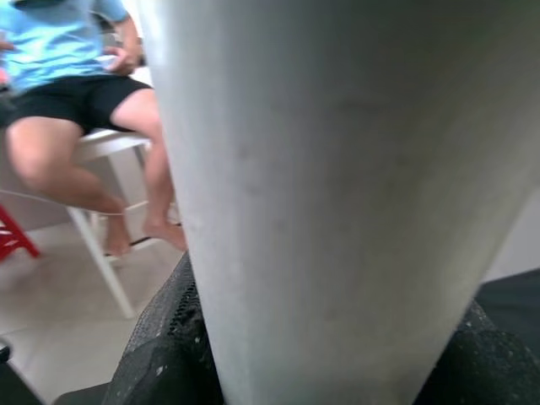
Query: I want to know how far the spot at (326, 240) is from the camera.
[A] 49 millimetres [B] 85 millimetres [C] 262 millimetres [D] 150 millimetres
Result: A
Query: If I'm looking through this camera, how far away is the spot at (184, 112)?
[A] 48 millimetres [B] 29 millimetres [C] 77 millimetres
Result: A
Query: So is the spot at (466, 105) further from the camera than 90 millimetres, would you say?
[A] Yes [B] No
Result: B
